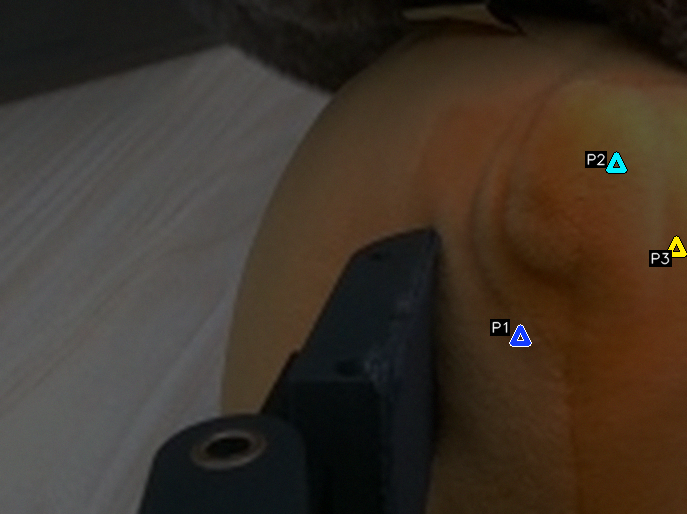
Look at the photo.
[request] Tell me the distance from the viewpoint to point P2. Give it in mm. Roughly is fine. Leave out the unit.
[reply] 82
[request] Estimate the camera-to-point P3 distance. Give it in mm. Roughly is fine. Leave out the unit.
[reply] 80
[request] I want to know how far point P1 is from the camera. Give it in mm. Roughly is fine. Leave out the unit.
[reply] 84
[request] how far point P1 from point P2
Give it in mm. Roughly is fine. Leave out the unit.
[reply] 19
